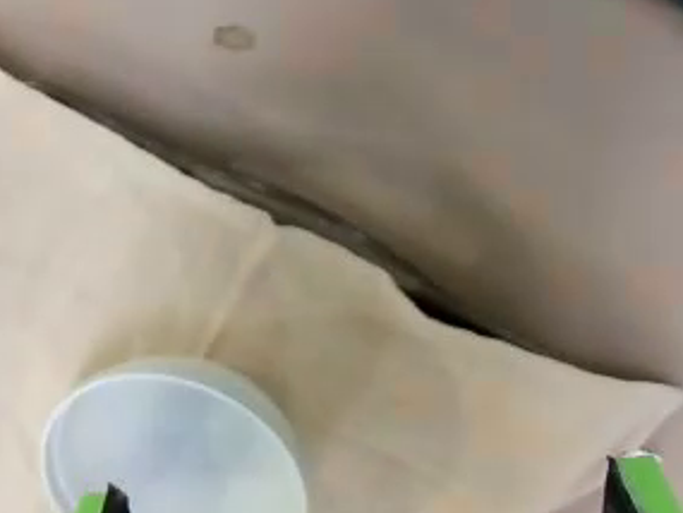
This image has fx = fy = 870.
Which of the surface at (10,360) or the surface at (372,87) is the shorter distance from the camera?
Answer:
surface at (372,87)
What depth does the camera see the surface at (224,341) at (cm)? Leave out the unit.
Answer:
37
distance camera the white bowl at pixel (176,471)
Answer in cm. Leave out the unit.
Answer:
34
Please report the distance between the lens and the surface at (154,140). Answer in cm. Leave out the unit.
Answer:
34
How far is the surface at (621,435) located from the white bowl at pixel (176,471) (cm)? Leave out the unit.
Answer:
19
